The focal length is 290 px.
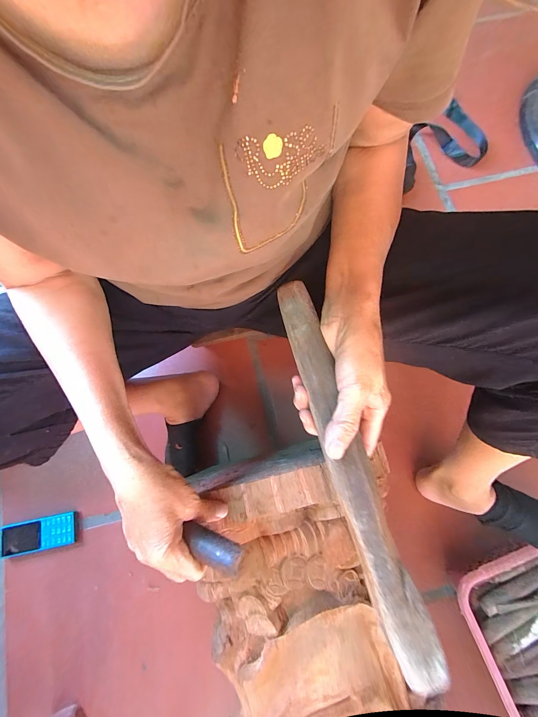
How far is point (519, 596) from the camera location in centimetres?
43.5

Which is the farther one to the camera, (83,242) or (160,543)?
(160,543)

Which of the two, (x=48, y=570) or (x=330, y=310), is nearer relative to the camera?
(x=330, y=310)

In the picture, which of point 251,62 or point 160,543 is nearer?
point 251,62

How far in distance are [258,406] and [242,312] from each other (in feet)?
0.790

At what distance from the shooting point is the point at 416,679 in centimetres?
20.9

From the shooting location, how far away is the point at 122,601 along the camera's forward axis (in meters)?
0.511

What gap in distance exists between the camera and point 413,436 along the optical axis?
55.8 cm

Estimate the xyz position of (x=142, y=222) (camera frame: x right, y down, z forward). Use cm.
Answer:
(-9.1, -9.7, 21.1)

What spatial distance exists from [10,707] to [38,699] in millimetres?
50

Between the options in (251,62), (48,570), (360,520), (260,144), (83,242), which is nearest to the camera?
(251,62)

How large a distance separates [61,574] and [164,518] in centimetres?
42.9

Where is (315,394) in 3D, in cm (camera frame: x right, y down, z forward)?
(4.2, 3.3, 26.7)

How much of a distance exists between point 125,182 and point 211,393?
0.401 metres

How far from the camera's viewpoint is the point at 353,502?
241 mm

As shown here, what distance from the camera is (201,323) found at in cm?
40.2

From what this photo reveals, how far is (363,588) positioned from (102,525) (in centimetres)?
46.0

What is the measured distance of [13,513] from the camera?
1.739 feet

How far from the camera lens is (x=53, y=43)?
0.436 feet

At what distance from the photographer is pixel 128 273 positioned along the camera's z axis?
24.6 cm

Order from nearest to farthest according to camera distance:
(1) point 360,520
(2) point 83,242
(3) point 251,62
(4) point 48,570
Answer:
(3) point 251,62 → (2) point 83,242 → (1) point 360,520 → (4) point 48,570

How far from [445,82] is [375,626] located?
1.645 feet

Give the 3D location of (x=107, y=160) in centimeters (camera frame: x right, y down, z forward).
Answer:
(-9.4, -11.6, 17.2)
